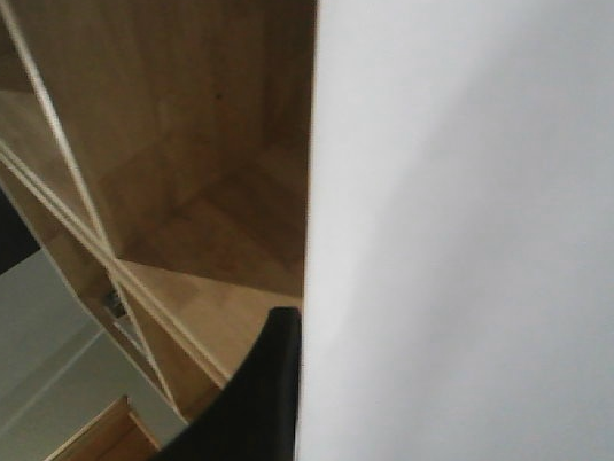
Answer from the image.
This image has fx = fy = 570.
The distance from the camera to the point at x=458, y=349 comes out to 0.078 meters.
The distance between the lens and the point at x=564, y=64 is 0.060 meters.
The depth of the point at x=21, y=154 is 0.557 meters.
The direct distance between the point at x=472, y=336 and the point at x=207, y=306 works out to 0.475 meters.
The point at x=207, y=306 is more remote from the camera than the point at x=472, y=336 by 0.457 meters.
